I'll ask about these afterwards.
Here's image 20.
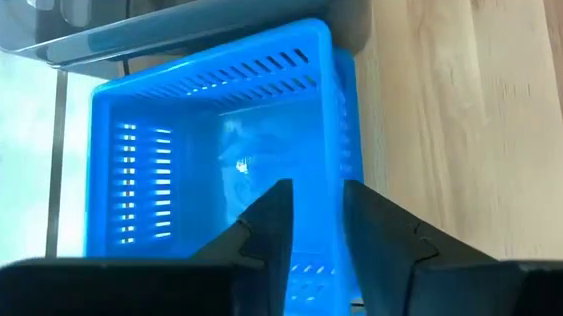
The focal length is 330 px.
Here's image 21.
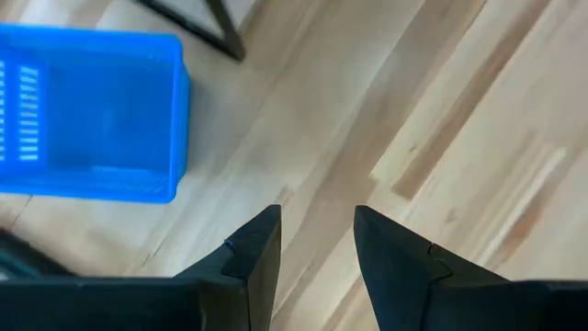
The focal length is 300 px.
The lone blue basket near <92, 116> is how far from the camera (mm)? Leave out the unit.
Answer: 257
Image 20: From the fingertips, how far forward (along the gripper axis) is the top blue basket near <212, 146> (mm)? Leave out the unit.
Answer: 127
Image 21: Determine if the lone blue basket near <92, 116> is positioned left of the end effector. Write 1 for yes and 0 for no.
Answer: 1
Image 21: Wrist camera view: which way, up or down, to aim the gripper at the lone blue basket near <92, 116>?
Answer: up
